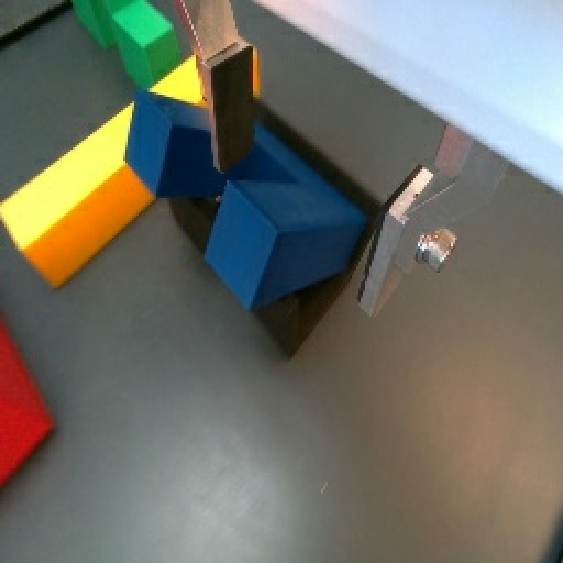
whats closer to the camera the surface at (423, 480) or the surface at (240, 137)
The closer one is the surface at (240, 137).
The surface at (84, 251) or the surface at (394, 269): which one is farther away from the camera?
Looks like the surface at (84, 251).
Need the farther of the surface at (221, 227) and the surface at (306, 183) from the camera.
The surface at (306, 183) lies farther out.
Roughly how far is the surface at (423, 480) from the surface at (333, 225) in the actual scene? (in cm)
Close to 11.4 cm.
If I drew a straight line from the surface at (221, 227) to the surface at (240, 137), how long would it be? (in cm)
The distance is about 3.4 cm.
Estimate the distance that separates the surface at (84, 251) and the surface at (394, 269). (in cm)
I get 21.7 cm.
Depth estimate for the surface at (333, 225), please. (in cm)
17.6 cm from the camera.
